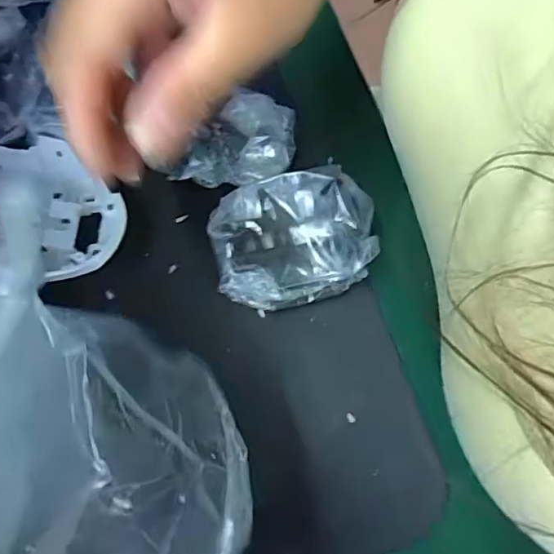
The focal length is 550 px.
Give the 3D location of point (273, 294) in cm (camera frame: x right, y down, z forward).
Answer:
(-0.2, 0.9, 26.9)

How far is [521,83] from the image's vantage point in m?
0.168

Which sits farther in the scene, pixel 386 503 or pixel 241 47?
pixel 386 503

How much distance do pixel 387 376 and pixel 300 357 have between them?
0.044 meters

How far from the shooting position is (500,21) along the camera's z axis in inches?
6.82

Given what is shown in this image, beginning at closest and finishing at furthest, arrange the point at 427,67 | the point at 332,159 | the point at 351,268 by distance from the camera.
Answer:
1. the point at 427,67
2. the point at 351,268
3. the point at 332,159

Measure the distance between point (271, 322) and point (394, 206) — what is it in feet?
0.320

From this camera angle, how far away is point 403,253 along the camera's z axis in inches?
11.94

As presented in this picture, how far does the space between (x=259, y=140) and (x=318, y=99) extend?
0.159ft

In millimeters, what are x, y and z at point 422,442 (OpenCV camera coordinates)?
(69, 79, 264)

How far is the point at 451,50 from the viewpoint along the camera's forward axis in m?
0.194

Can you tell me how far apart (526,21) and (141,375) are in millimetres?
166

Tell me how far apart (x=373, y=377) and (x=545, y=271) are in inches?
5.19

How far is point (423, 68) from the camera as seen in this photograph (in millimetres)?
209

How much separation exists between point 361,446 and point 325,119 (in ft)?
0.581

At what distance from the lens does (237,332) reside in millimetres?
280

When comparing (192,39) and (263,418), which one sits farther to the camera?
(263,418)

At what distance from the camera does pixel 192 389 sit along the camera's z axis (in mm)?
195

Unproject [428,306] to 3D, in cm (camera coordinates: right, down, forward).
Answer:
(8.1, 1.6, 29.6)

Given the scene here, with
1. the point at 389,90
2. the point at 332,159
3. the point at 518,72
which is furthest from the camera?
the point at 332,159

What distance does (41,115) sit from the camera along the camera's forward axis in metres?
0.257

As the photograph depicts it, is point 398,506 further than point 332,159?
No

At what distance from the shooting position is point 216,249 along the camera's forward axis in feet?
0.872
